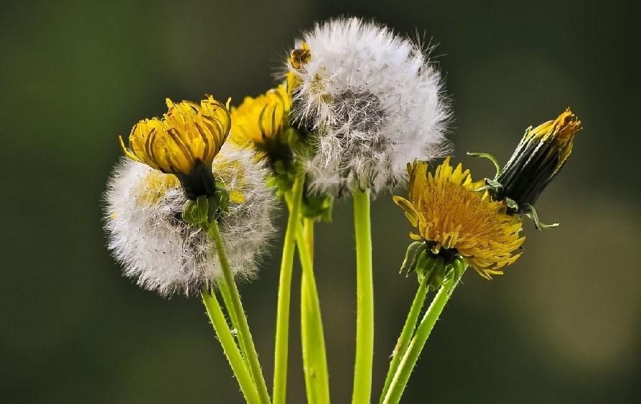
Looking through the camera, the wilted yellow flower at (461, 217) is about 24 cm away.
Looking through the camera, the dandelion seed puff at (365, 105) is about 26 cm away.
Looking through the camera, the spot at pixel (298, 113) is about 26 cm away.
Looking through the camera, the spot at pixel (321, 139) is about 26 cm away.
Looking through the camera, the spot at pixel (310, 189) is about 27 cm away.
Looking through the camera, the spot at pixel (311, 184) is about 26 cm away.
